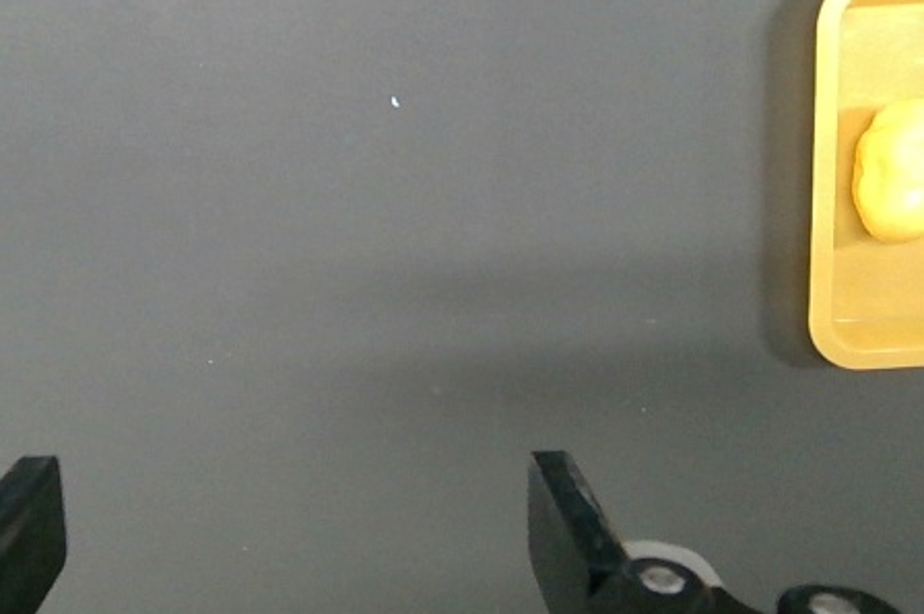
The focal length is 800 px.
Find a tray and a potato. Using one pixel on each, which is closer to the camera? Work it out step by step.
Tray: pixel (920, 330), depth ≈ 54.2 cm
Potato: pixel (914, 169), depth ≈ 48.9 cm
Comparison: 48.9 < 54.2
Answer: potato
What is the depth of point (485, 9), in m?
0.52
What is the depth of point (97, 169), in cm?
54.0
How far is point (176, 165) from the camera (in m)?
0.54
